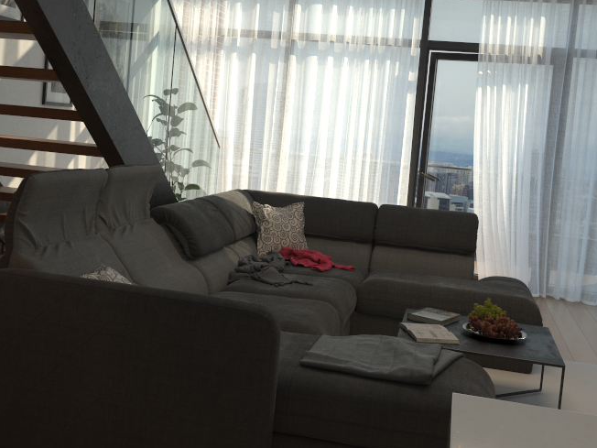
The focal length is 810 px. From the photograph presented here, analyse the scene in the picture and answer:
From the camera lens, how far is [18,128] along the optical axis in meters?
5.19

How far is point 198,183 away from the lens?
5285 mm

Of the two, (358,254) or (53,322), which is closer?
(53,322)

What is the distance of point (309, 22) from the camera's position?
22.9 feet

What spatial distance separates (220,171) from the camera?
716 cm

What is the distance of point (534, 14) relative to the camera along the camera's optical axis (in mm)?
6532

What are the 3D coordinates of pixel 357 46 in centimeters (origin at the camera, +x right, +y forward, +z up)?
(50, 683, 150)

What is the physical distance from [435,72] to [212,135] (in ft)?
8.45

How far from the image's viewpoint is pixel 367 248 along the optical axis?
5.30m

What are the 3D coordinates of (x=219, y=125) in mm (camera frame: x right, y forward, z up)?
(-700, 7108, 865)

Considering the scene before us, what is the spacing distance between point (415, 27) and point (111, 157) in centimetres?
361

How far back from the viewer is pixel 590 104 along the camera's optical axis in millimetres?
6495

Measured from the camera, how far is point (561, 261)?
21.9 ft

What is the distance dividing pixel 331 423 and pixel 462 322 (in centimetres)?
158

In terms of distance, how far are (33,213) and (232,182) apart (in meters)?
4.26

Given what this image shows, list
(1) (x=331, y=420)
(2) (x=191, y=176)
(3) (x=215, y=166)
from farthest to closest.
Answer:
(3) (x=215, y=166)
(2) (x=191, y=176)
(1) (x=331, y=420)

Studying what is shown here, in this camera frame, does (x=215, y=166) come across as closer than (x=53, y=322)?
No

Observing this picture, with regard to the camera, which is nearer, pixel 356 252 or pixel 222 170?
pixel 356 252

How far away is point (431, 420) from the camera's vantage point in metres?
2.62

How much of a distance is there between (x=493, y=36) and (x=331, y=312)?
3659mm

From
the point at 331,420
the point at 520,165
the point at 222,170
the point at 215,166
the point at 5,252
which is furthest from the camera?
the point at 222,170

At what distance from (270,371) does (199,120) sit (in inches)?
112

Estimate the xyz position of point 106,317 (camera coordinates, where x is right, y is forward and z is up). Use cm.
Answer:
(-63, 268, -31)
